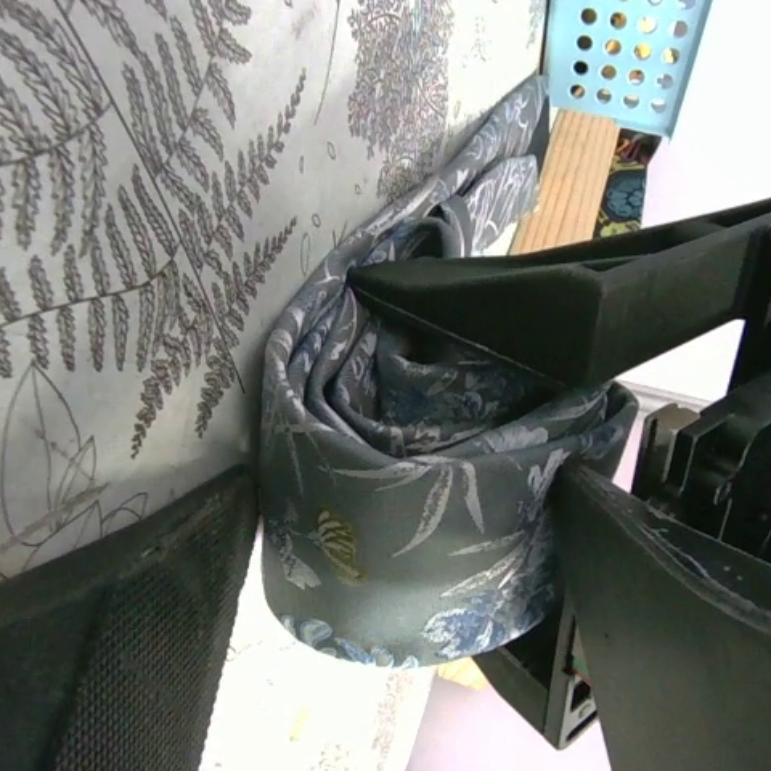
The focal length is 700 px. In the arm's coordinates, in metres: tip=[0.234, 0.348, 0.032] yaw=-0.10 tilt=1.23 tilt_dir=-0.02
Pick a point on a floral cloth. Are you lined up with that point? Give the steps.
Floral cloth: at (416, 440)
Going straight down, the gripper lands at: (264, 440)
Gap right in the picture ≈ 0.002 m
Gap up in the picture ≈ 0.011 m
Picture right, in the arm's axes = (cos(yaw), sin(yaw)) = (cos(-0.10), sin(-0.10)) = (0.995, -0.100)
Picture up, in the arm's axes = (-sin(yaw), cos(yaw)) = (0.100, 0.995)
Move = gap right × picture right + gap up × picture up = 0.002 × (0.995, -0.100) + 0.011 × (0.100, 0.995) = (0.003, 0.011) m
Goal = tip + move = (0.234, 0.348) + (0.003, 0.011) = (0.237, 0.359) m
Length of the move = √(0.003² + 0.011²) = 0.011 m
Lined up (within 0.02 m)? 0.011 < 0.02, so yes
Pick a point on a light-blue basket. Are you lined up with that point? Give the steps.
Light-blue basket: at (619, 40)
Going straight down, the gripper lands at: (264, 440)
Gap right in the picture ≈ 0.327 m
Gap up in the picture ≈ -0.016 m (as if seen from straight overhead; perspective puts the point's pixel above the landing spot)
Picture right, in the arm's axes = (cos(yaw), sin(yaw)) = (cos(-0.10), sin(-0.10)) = (0.995, -0.100)
Picture up, in the arm's axes = (-sin(yaw), cos(yaw)) = (0.100, 0.995)
Move = gap right × picture right + gap up × picture up = 0.327 × (0.995, -0.100) + (-0.016) × (0.100, 0.995) = (0.324, -0.049) m
Goal = tip + move = (0.234, 0.348) + (0.324, -0.049) = (0.558, 0.299) m
Length of the move = √(0.324² + (-0.049)²) = 0.328 m
Lined up (within 0.02 m)? 0.328 ≥ 0.02, so no
